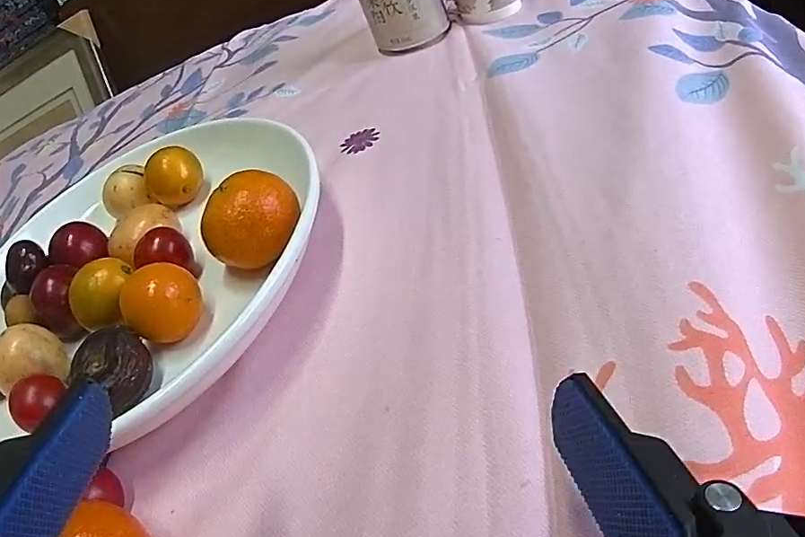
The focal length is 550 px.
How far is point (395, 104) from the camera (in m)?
0.36
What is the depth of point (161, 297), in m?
0.23
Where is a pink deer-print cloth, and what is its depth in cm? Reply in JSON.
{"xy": [642, 186], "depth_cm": 20.0}
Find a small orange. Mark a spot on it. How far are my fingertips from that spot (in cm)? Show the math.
Where the fingertips would meet: pixel (338, 378), depth ~ 12.9 cm
Small orange: pixel (252, 210), depth ~ 23.9 cm
Ahead = object depth - fingertip depth = 23.9 - 12.9 = 11.0 cm
Right of the fingertips ~ -3.7 cm
Down from the fingertips ~ -4.3 cm
Distance = sqrt(ahead**2 + right**2 + down**2) = sqrt(11.0**2 + (-3.7)**2 + (-4.3)**2) = 12.4 cm
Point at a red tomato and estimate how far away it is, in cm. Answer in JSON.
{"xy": [33, 397], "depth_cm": 20.8}
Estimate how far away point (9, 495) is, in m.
0.07
